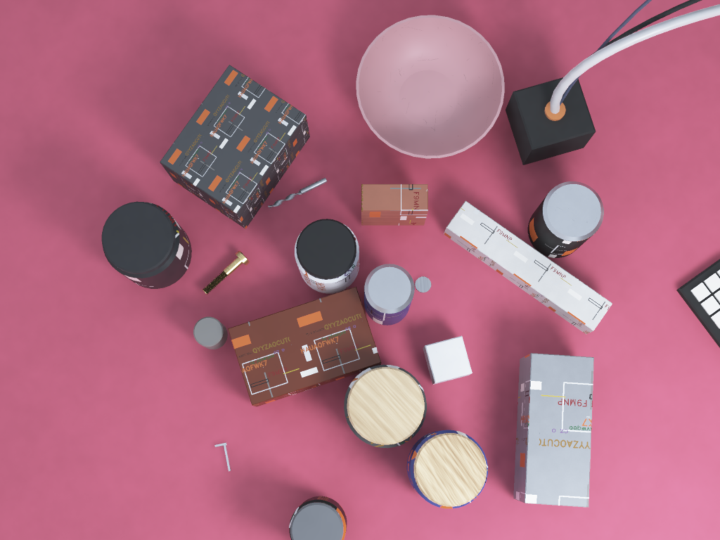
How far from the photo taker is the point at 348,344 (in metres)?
1.27

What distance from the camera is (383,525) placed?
1.30 meters

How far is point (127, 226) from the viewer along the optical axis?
4.047 feet

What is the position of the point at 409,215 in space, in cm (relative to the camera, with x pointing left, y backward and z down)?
(-5.6, -128.9, -6.1)

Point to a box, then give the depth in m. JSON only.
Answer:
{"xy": [304, 346], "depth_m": 1.272}

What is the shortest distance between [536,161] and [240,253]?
1.204 feet

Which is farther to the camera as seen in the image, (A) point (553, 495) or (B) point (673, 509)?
(B) point (673, 509)

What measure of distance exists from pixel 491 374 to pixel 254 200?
0.34 meters

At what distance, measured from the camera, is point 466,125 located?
1.35 m

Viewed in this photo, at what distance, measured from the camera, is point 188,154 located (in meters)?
1.26

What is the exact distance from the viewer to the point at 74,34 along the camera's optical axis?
1.39 m

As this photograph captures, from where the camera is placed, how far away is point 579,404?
1225 mm

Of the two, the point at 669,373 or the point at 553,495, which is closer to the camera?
the point at 553,495

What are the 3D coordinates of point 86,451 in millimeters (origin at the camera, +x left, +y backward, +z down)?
(313, -1312, 208)

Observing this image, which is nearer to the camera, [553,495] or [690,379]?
[553,495]

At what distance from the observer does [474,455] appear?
1.19 metres

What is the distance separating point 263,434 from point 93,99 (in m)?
0.45

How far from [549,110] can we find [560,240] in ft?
0.51
